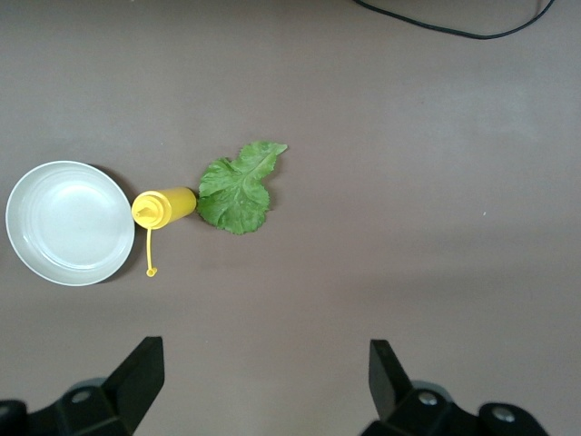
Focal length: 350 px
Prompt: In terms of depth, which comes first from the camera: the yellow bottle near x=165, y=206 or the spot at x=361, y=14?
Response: The yellow bottle near x=165, y=206

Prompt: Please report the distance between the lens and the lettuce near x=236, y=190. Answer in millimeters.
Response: 548 mm

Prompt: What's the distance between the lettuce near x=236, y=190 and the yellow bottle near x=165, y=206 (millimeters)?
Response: 140 mm

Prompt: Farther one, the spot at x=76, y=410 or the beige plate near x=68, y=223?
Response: The beige plate near x=68, y=223

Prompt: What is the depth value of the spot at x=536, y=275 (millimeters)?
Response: 589 mm

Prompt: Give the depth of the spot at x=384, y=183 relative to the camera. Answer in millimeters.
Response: 564 mm

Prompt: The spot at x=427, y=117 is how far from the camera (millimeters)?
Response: 550 mm

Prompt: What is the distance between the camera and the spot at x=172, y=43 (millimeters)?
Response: 530 mm

